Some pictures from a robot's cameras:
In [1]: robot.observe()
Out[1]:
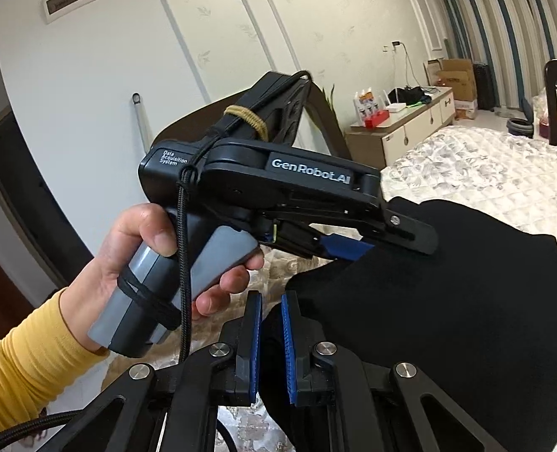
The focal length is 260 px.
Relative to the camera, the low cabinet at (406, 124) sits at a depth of 5 feet.
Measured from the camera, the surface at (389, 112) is 5 feet away.
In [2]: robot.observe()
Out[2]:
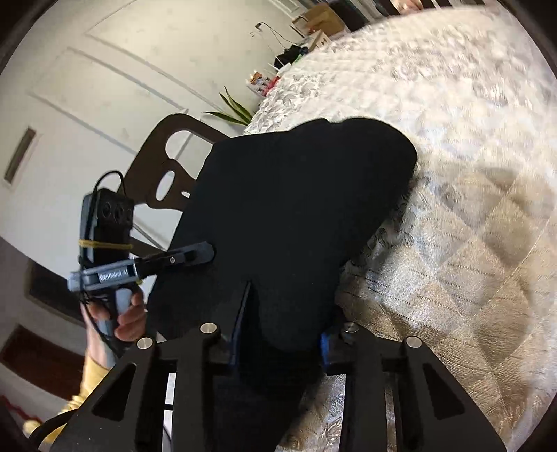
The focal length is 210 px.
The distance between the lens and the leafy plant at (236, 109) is 5 feet.
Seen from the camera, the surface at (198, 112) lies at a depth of 4 feet.
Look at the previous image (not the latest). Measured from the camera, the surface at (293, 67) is 4 feet away.
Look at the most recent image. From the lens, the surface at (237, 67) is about 5 feet away.
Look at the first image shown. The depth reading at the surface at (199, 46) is 3 feet.
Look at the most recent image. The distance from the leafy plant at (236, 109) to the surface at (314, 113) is 5 feet.
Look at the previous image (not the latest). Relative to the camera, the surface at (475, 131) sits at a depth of 1 foot.
